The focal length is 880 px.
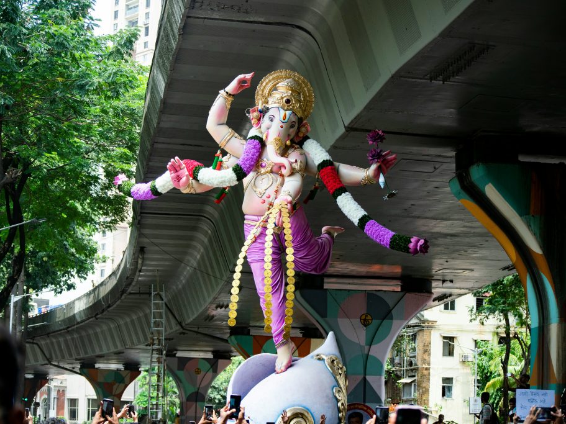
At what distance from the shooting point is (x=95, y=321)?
42.6 m

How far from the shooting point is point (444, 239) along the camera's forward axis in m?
18.1

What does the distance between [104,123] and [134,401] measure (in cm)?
5857

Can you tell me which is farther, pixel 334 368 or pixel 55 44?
pixel 55 44

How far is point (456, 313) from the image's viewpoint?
6028 centimetres

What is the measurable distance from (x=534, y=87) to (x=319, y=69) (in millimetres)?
3082

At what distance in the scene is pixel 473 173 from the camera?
11229 millimetres

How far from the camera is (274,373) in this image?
9.75 metres

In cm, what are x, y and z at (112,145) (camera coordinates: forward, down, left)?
(2515, -190, 488)

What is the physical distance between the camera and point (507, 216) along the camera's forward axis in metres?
11.3

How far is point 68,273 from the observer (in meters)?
34.3

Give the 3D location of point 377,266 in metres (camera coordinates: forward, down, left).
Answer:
(21.33, 1.31, -2.29)

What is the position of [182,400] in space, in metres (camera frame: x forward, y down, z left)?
(45.78, 9.83, 5.24)

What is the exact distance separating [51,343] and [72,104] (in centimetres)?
3105

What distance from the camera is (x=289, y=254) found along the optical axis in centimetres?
863

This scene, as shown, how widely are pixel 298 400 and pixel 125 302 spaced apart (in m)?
26.2

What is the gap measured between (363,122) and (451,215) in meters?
5.91

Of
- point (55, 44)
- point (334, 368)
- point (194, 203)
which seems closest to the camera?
point (334, 368)

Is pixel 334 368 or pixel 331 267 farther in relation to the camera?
pixel 331 267

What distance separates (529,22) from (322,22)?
3497 mm

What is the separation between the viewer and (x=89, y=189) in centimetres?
2706

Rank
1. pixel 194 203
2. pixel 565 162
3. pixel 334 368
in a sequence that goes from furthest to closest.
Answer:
pixel 194 203 → pixel 565 162 → pixel 334 368

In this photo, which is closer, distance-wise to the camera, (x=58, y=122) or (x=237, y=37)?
(x=237, y=37)
